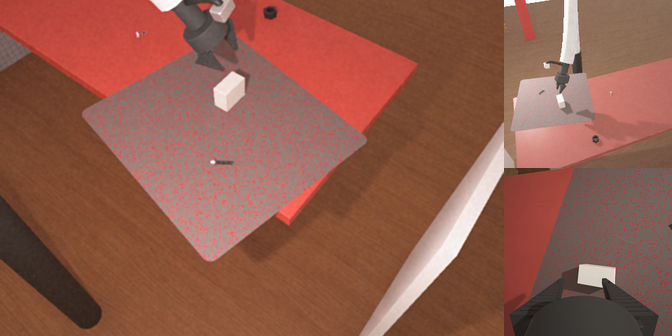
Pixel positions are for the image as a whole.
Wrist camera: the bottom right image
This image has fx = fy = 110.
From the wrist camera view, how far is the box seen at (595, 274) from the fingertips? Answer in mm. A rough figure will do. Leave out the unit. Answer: 63
